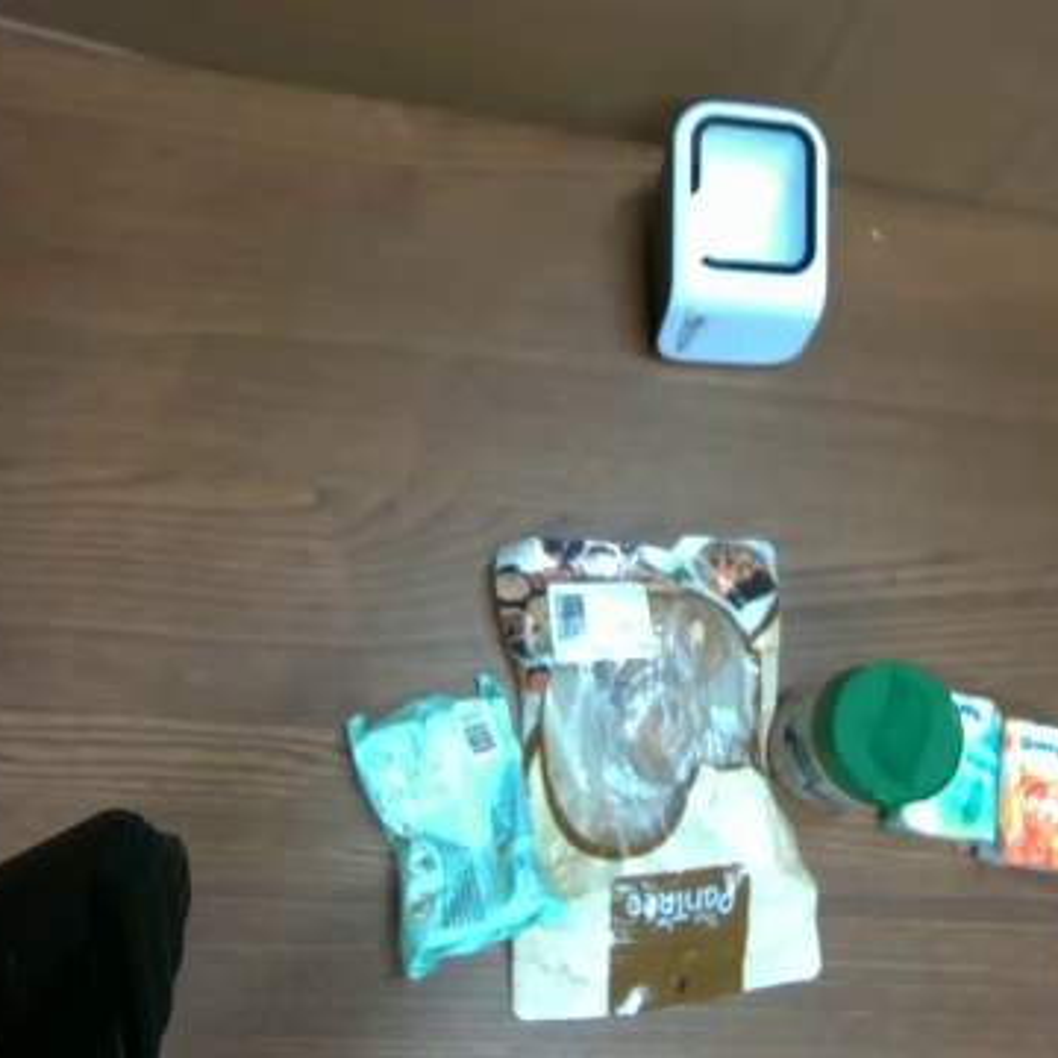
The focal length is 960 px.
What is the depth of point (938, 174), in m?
0.630
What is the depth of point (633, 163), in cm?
60.1
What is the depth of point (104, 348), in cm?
49.4
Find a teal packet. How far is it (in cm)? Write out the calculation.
Position in the image: (442, 753)
Edge pixels: (424, 700), (484, 948)
Size in the image = sqrt((484 - 424)^2 + (948 - 700)^2) = 255 px
Real size ≈ 11.5 cm
Depth = focal length * real size / size in the image = 960 * 11.5 / 255 = 43.3 cm
